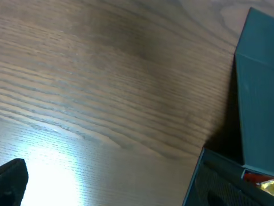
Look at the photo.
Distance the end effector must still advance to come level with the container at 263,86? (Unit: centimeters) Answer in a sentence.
The along-axis distance from the fingertips to the container at 263,86 works out to 20.8 cm.
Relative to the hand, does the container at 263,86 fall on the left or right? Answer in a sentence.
For alignment with the container at 263,86, the direction of travel is right.
